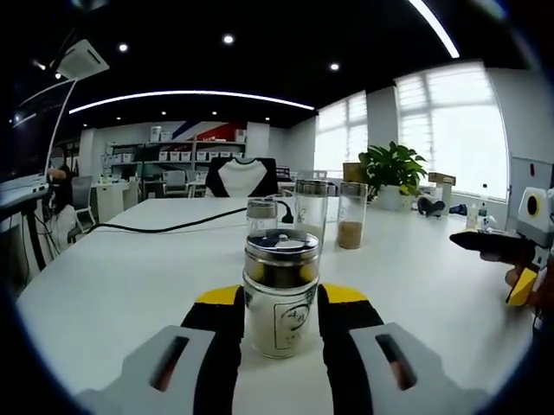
Question: Can you tell if the spot at pixel x=316, y=127 is closer to the camera than the spot at pixel x=393, y=227? (yes/no)
Answer: no

Question: Can you tell if the seasoning bottle @ x=279, y=295 is closer to the camera than the spot at pixel x=280, y=141? (yes/no)
Answer: yes

Question: Can you tell if the spot at pixel x=206, y=213 is closer to the camera than the spot at pixel x=402, y=171? (yes/no)
Answer: yes

